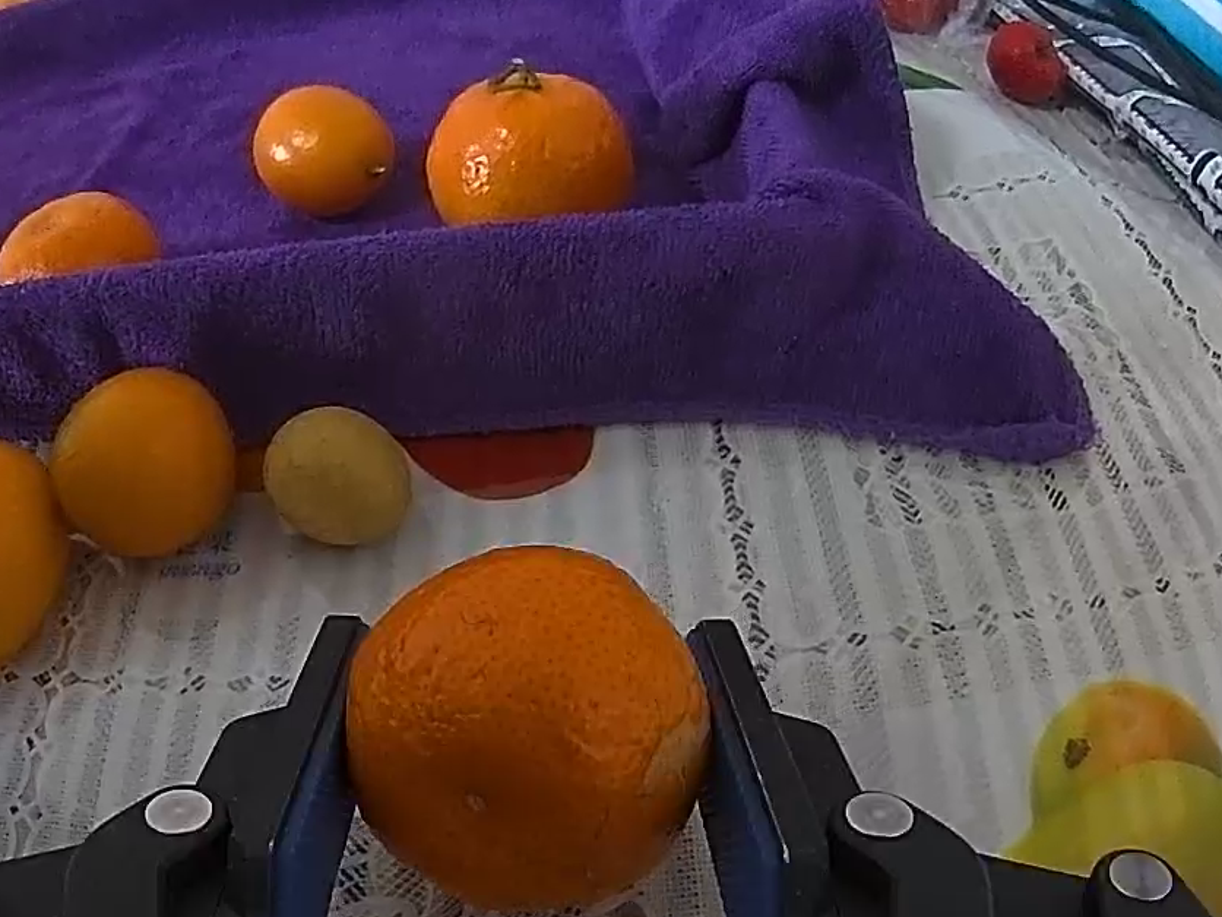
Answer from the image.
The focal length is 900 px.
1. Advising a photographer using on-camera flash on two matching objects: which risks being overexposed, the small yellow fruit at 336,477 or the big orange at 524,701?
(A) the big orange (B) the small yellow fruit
A
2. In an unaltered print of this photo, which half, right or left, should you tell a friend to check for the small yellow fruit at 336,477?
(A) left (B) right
A
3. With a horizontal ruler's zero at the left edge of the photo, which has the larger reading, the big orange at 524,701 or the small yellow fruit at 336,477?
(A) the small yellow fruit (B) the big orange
B
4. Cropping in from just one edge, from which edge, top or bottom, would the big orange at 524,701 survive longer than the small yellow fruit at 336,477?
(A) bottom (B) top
B
